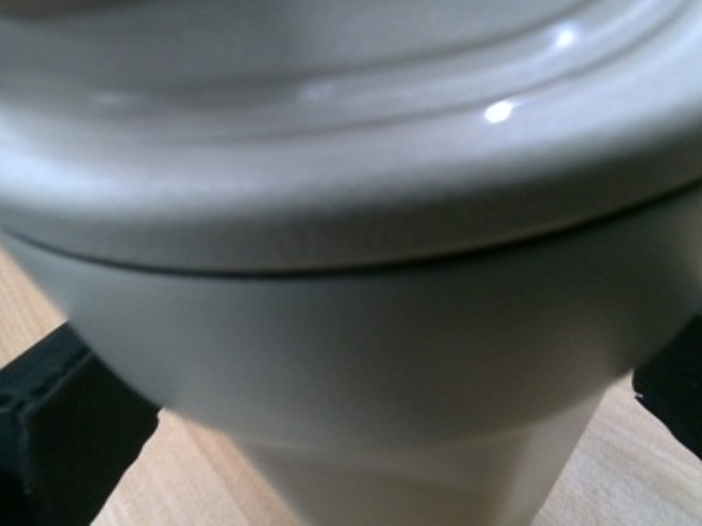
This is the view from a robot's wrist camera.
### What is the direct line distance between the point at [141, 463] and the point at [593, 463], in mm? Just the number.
147

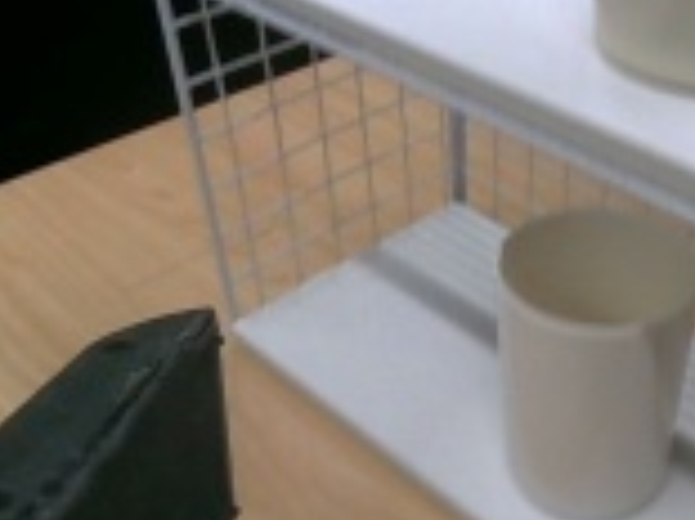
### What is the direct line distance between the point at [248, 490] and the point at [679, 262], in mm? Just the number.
200

